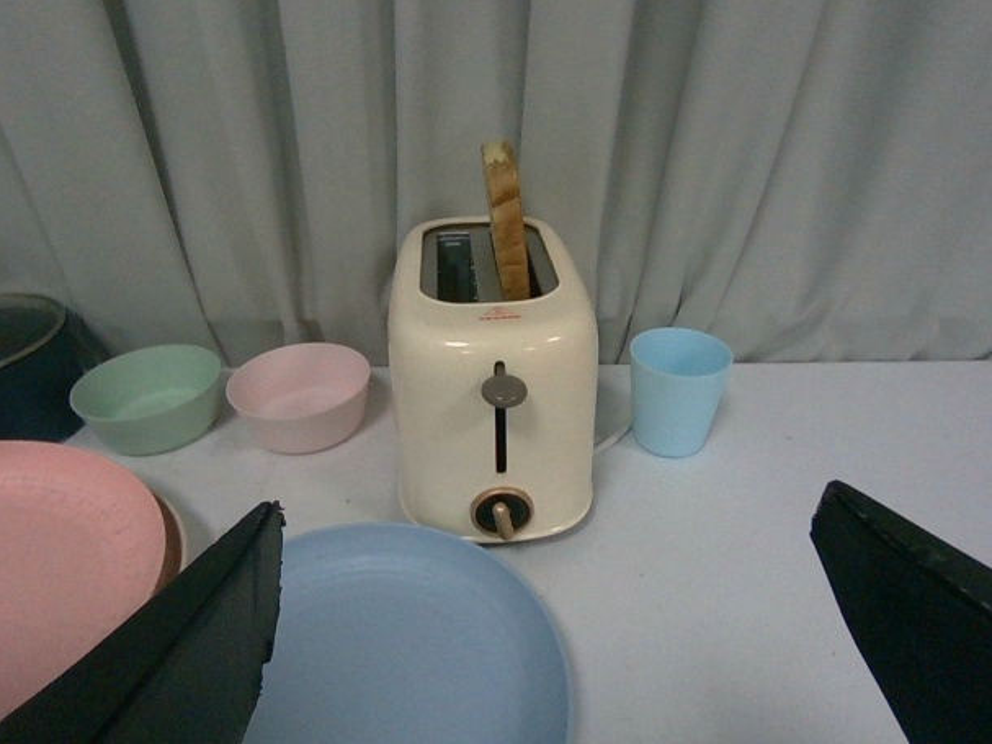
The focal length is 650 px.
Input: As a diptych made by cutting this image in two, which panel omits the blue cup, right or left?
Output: Left
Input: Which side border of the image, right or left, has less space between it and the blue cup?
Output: Right
